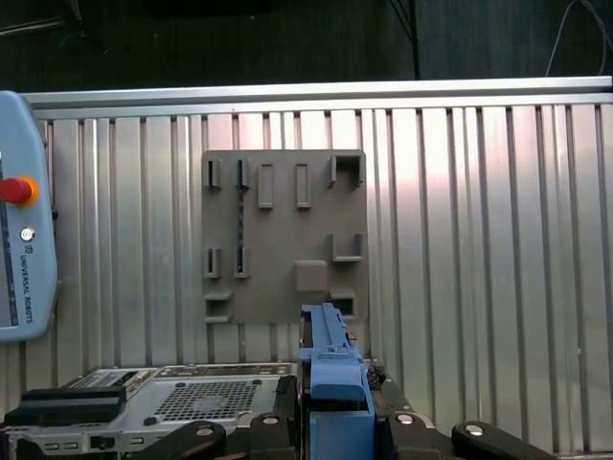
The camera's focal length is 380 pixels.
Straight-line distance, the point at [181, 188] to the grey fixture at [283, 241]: 146 millimeters.
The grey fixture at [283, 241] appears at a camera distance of 471 millimeters.
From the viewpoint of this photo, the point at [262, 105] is 484 millimeters away.
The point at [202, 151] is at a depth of 483 millimeters.
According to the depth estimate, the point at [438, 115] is 491 millimeters from the camera.
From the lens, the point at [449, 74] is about 1326 millimeters away.
